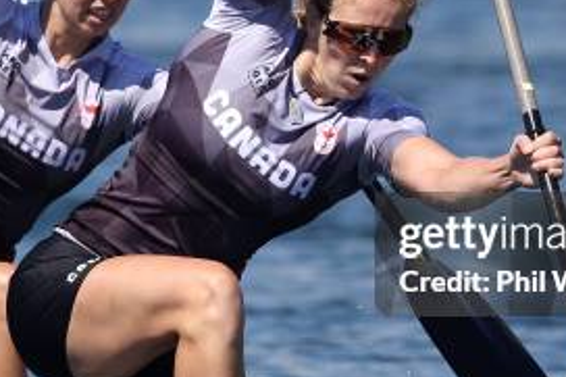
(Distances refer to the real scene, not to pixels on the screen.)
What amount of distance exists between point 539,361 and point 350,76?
3616 millimetres

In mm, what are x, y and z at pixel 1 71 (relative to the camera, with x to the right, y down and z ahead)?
(-835, -345, 8409)

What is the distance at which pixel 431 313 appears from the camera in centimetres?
875

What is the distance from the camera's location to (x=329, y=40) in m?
7.83

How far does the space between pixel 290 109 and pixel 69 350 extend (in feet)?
3.07

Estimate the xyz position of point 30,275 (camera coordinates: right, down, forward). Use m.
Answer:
(-0.72, 0.25, 8.11)

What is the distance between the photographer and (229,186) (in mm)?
7994

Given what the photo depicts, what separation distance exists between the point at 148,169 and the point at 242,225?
1.03 ft

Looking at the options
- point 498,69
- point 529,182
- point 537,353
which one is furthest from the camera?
point 498,69

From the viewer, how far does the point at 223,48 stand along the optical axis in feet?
26.2

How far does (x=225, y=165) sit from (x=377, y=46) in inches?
22.2

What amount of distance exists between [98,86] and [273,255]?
17.4 ft

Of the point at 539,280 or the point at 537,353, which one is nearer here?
the point at 539,280

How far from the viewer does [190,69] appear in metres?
8.05

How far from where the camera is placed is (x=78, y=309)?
314 inches

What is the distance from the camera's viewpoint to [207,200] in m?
8.05

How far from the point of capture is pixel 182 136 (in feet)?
26.4

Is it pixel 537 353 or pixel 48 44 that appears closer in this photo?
pixel 48 44

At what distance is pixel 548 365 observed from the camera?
11.2 meters

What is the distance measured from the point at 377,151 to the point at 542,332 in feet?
13.1

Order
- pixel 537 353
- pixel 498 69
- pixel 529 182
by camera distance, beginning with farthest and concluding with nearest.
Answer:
1. pixel 498 69
2. pixel 537 353
3. pixel 529 182

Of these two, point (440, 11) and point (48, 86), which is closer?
point (48, 86)

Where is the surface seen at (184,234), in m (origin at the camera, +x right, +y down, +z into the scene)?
(-0.28, 0.13, 8.08)
